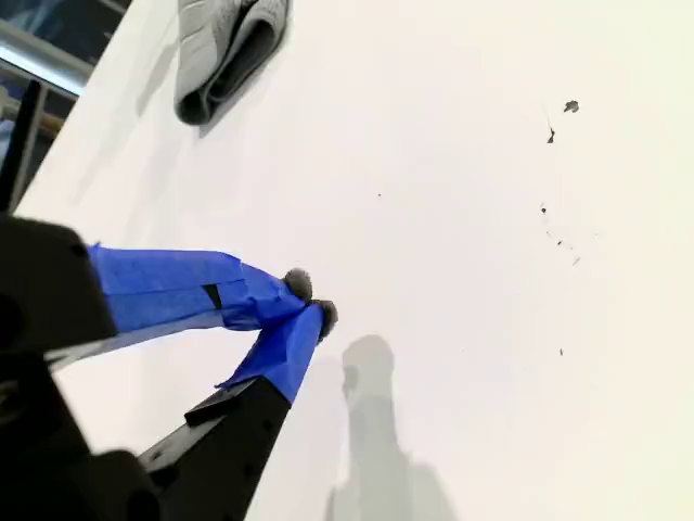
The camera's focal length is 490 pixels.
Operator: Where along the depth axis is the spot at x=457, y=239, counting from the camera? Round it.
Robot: 14 centimeters
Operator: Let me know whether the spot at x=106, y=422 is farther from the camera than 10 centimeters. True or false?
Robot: True
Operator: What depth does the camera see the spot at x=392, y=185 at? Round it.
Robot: 17 centimeters
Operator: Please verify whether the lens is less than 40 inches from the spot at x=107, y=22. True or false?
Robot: False
